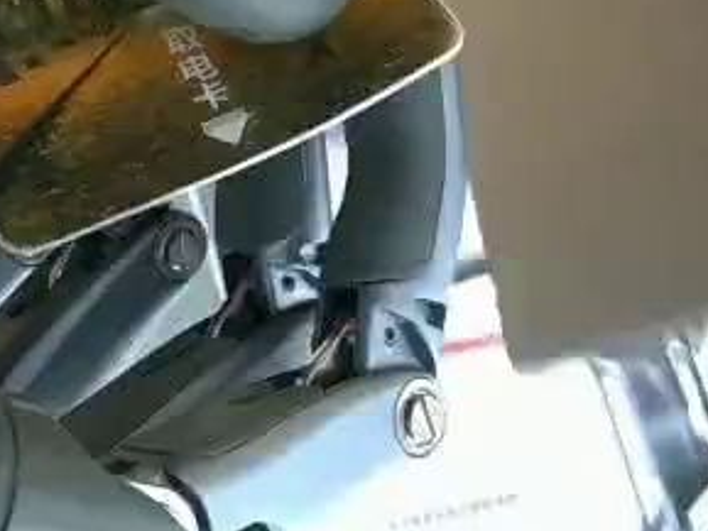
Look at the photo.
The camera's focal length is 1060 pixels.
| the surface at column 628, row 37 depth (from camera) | 314 millimeters. |
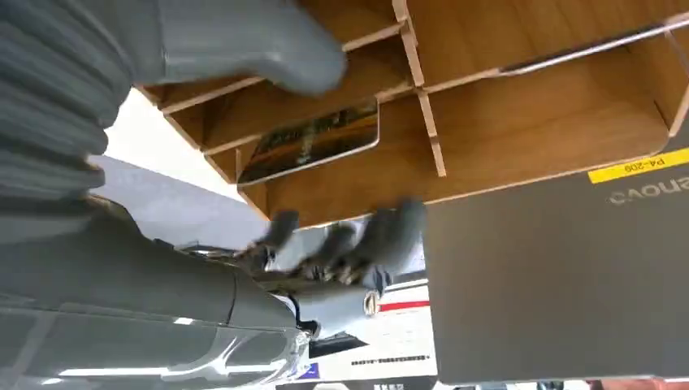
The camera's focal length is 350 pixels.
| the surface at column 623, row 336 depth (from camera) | 217 millimeters. |
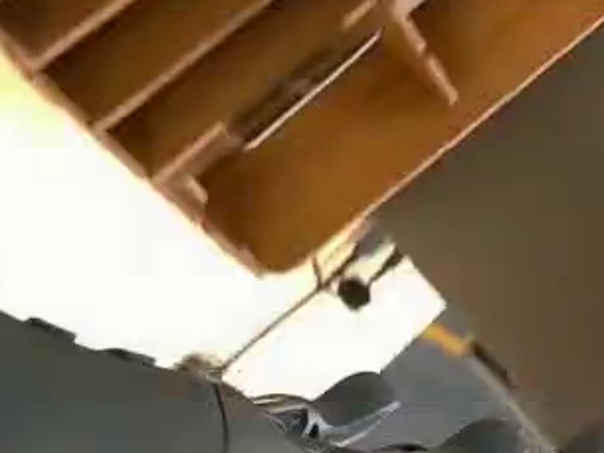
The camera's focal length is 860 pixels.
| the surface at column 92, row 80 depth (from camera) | 296 millimeters. |
